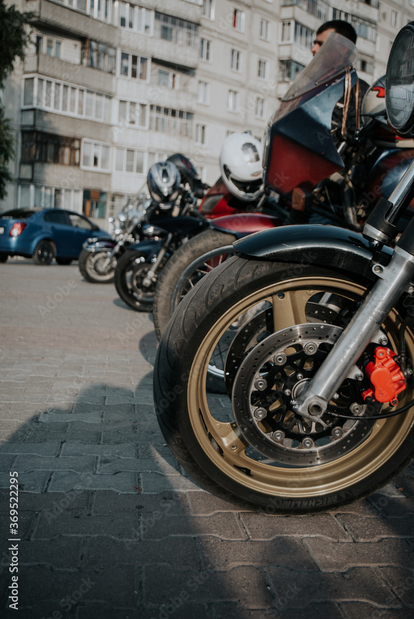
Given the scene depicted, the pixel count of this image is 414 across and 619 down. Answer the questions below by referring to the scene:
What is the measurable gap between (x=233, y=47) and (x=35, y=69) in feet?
53.9

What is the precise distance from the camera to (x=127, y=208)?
33.6 feet

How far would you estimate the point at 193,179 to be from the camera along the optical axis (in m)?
7.46

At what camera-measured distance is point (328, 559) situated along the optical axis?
199 cm

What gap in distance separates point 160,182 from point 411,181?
528 cm

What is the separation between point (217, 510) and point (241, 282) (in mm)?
947

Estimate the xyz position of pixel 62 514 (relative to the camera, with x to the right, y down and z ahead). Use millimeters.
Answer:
(-561, 794, 2193)

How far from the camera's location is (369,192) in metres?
3.21

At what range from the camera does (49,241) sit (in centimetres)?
1692

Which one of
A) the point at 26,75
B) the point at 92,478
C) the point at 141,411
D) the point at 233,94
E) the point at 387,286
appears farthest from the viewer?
the point at 233,94

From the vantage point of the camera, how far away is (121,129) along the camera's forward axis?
37344mm

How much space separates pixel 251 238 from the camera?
2203mm

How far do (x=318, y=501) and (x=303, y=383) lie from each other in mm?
485

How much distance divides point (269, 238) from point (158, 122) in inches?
1533

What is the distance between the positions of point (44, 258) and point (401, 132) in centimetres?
1555

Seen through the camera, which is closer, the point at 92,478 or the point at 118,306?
the point at 92,478

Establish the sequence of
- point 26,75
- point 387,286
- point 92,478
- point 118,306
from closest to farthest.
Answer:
1. point 387,286
2. point 92,478
3. point 118,306
4. point 26,75

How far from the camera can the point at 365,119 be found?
339 cm

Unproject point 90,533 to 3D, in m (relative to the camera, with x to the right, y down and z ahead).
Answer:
(-0.43, 0.82, 2.06)

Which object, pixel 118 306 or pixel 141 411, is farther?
pixel 118 306

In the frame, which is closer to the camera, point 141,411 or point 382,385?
point 382,385

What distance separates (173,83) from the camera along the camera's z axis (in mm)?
40156

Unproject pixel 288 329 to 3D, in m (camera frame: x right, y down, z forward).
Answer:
(0.31, 0.08, 2.16)
